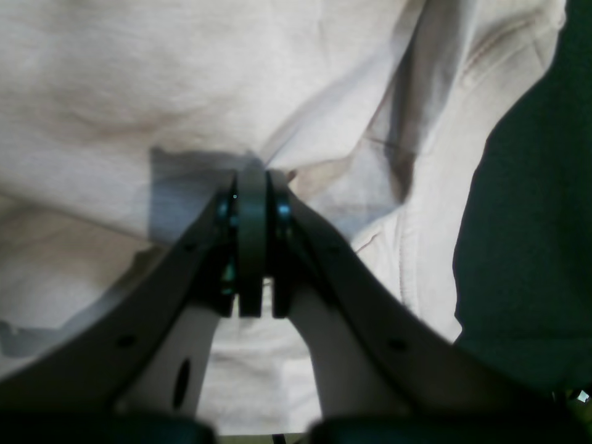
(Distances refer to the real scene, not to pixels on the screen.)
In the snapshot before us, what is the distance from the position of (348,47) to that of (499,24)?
0.06 meters

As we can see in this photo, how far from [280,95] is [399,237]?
8.1 centimetres

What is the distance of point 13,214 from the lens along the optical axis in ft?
0.36

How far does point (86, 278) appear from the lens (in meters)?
0.13

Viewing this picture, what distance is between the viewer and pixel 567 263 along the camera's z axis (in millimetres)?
203

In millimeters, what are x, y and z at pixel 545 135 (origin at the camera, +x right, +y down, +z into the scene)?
(115, -40, 169)

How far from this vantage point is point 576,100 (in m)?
0.17

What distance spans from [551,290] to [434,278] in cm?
8.6

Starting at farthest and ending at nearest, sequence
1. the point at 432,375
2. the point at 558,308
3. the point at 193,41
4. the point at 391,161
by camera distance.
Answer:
the point at 558,308 → the point at 391,161 → the point at 193,41 → the point at 432,375

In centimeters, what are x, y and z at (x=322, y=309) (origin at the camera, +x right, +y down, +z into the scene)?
(0.6, 1.9, 7.6)

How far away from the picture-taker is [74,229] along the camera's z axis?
0.392 feet

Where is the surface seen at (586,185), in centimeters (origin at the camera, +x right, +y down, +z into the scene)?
(14.6, -1.9, 18.7)

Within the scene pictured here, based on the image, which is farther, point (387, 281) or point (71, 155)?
point (387, 281)

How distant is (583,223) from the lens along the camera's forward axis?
19.6 cm

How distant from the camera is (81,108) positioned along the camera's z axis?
0.10m

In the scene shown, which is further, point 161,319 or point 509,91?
point 509,91

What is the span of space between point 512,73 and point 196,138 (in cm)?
12.7

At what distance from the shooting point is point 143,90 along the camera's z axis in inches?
4.15

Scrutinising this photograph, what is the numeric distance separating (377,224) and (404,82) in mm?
57

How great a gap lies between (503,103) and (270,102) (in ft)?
0.33

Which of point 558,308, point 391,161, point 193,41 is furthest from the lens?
point 558,308

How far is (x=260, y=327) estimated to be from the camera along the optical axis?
0.512 ft

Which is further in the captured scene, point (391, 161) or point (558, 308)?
point (558, 308)
